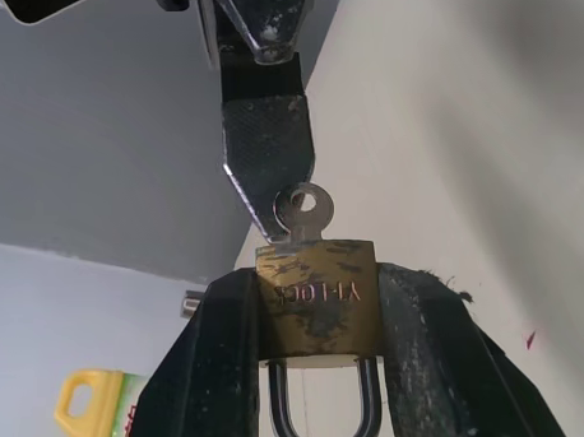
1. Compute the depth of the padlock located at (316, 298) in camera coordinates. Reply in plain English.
It's 9.3 centimetres away.
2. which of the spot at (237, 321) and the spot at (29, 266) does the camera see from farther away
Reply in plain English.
The spot at (29, 266), it's more distant.
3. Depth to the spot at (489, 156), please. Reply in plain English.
I'd say 24.5 centimetres.
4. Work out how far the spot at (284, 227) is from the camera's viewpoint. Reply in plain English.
Roughly 12.1 centimetres.
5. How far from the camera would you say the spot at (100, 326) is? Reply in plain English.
The spot at (100, 326) sits about 80.3 centimetres away.
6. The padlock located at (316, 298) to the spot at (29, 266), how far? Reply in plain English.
I get 86.7 centimetres.
